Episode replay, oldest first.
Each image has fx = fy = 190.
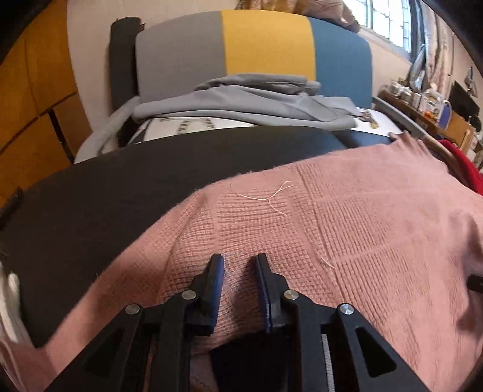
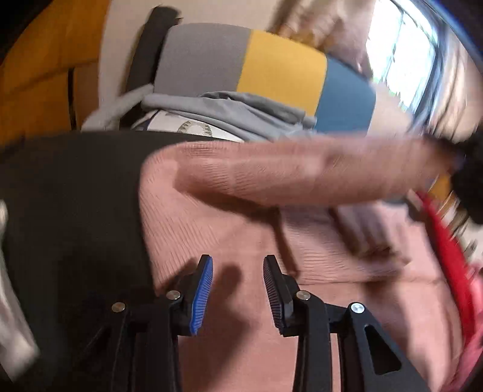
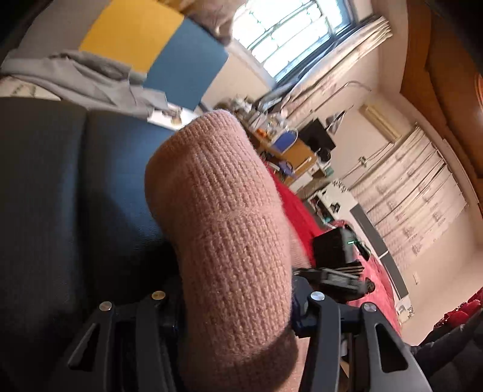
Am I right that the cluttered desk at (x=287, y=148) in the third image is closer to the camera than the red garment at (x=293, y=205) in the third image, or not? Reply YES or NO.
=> NO
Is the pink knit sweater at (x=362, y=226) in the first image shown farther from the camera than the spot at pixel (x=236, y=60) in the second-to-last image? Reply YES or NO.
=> NO
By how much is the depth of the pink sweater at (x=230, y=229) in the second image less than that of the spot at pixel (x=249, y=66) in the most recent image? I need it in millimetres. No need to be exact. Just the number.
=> 993
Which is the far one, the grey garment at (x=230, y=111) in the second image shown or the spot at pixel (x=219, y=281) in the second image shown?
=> grey garment at (x=230, y=111) in the second image shown
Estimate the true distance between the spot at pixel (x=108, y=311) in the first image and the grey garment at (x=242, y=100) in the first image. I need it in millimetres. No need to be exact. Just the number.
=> 586
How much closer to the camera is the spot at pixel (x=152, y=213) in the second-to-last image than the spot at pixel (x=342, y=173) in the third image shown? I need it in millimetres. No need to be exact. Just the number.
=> 2613
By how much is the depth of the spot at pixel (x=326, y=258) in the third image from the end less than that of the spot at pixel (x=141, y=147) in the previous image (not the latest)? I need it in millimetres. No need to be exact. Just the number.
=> 141
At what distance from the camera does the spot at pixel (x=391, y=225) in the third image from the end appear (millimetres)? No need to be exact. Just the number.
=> 126
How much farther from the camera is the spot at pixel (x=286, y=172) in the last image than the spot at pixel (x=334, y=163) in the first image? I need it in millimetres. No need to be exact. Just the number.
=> 1714
